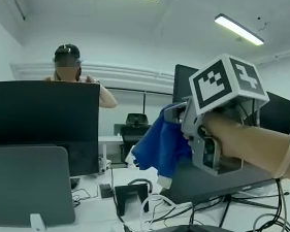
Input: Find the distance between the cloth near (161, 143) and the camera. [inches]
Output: approximately 12.2 inches
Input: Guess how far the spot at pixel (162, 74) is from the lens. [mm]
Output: approximately 3209 millimeters
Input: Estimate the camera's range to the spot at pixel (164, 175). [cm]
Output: approximately 29.0 centimeters
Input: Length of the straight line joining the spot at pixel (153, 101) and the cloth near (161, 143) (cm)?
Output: approximately 354.0 centimeters
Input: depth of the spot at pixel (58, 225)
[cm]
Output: approximately 41.1 centimeters
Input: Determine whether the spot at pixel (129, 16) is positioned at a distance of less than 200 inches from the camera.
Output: yes
